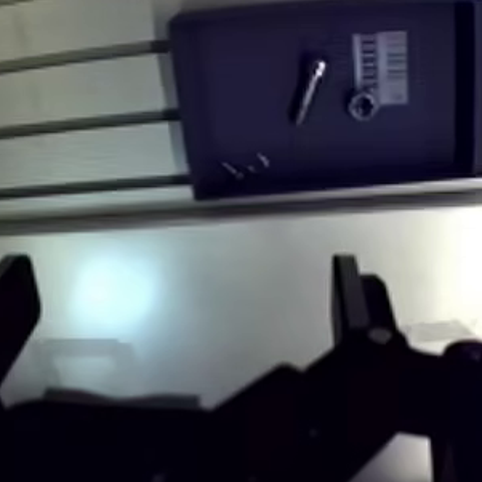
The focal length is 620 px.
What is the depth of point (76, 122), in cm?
43.0
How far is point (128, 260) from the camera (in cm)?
46.1
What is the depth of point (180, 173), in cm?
44.9
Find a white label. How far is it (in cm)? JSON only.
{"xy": [380, 50], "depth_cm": 39.8}
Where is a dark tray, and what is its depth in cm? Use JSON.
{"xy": [245, 50], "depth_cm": 39.8}
